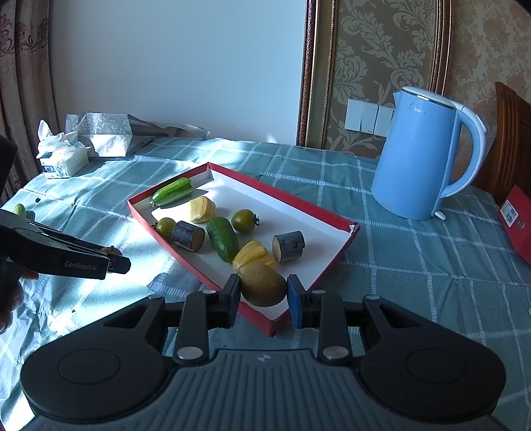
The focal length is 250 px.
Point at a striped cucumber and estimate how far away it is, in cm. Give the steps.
Position in the image: (179, 189)
Edge pixels: (150, 203), (191, 183)
Apparent span = sqrt((191 - 150)**2 + (203 - 183)**2) = 46 px
Actual span ~ 7.9 cm
Depth = focal length * actual span / apparent span = 250 * 7.9 / 46 = 42.9 cm
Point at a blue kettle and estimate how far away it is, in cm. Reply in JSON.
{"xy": [415, 165], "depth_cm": 36.9}
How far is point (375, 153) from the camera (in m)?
0.66
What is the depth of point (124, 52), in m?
0.67
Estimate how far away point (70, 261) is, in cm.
13.3
